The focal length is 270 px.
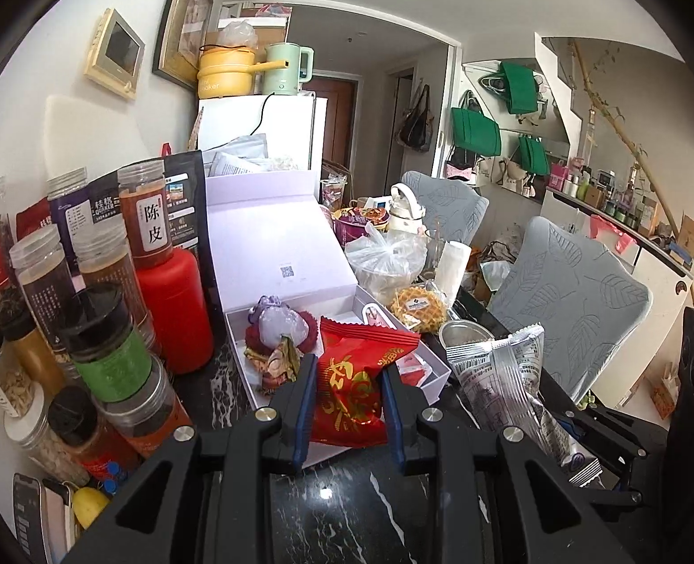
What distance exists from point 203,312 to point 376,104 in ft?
11.546

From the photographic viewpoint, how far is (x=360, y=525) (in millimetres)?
183

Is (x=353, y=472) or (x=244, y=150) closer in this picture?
(x=353, y=472)

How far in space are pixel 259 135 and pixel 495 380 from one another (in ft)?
2.149

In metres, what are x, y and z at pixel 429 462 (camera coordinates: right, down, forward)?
(0.024, 0.051, 0.063)

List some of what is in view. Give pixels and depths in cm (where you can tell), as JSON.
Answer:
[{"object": "purple sachet", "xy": [281, 324], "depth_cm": 32.1}, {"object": "red bottle", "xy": [175, 310], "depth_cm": 27.1}, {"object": "red snack packet", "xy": [353, 385], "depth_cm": 10.2}, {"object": "silver bag", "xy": [512, 382], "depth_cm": 11.6}, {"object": "open white gift box", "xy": [434, 379]}]

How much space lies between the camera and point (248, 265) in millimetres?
405

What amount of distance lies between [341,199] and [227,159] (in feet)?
1.490

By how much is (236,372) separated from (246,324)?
74mm

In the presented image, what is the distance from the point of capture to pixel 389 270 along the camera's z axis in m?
0.446

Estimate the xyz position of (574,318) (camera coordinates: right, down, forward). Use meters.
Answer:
(0.571, 0.084, 0.503)

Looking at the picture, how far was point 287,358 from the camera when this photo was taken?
296 millimetres

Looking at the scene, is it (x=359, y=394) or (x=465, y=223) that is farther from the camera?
(x=465, y=223)

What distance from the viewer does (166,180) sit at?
0.315 meters

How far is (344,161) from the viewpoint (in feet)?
12.500

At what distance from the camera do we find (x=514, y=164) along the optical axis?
1997 mm

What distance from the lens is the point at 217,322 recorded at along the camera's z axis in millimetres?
418

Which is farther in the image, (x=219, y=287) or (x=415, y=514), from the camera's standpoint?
(x=219, y=287)
